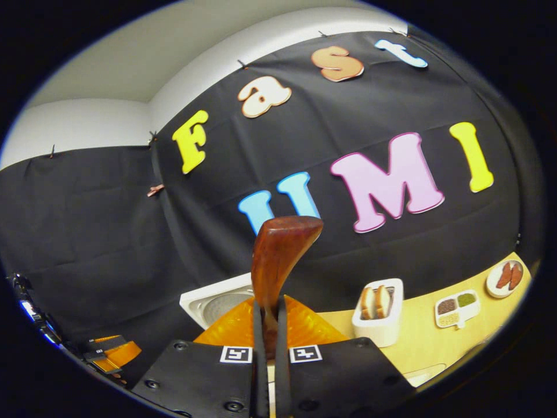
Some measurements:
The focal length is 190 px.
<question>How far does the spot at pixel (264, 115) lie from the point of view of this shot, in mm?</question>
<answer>Depth: 728 mm.</answer>
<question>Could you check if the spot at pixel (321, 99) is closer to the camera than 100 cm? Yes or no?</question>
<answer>yes</answer>
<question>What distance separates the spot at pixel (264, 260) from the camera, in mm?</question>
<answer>Depth: 96 mm.</answer>
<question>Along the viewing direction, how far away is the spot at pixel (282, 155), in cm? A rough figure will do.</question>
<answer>Maybe 73 cm.</answer>
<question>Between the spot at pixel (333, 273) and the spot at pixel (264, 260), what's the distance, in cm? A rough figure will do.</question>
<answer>It comes to 71 cm.</answer>
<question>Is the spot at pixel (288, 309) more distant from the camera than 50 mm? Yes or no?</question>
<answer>yes</answer>
